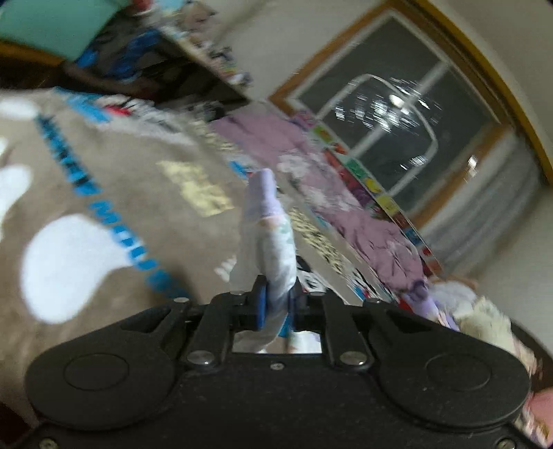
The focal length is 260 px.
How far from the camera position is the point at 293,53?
5.645 feet

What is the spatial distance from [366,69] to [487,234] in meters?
1.676

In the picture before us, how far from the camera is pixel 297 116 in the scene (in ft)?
5.865

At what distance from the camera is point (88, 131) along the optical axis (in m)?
0.309

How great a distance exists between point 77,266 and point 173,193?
9.59 inches

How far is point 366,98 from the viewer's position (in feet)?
5.612

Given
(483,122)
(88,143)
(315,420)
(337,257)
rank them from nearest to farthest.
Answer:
(315,420), (88,143), (337,257), (483,122)

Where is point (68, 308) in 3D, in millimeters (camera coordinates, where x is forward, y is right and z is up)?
(140, -160, -66)

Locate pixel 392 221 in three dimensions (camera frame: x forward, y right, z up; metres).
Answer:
(1.813, 0.864, 0.011)

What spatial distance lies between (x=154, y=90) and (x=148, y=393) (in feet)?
6.988

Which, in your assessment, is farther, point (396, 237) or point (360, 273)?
point (396, 237)

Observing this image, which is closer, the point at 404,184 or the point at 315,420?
the point at 315,420

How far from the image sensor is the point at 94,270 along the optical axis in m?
0.184

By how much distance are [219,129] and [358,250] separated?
1139 mm

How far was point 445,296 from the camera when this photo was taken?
1177mm

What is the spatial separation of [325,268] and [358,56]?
1786mm

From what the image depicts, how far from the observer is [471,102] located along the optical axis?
1.561 metres

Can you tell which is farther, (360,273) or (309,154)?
(309,154)

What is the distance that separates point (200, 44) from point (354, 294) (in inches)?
69.72

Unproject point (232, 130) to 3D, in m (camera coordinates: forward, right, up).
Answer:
(1.500, -0.282, 0.570)

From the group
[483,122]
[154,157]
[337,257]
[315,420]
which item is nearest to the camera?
[315,420]

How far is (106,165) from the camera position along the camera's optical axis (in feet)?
0.980

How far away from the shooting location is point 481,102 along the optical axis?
153.4cm
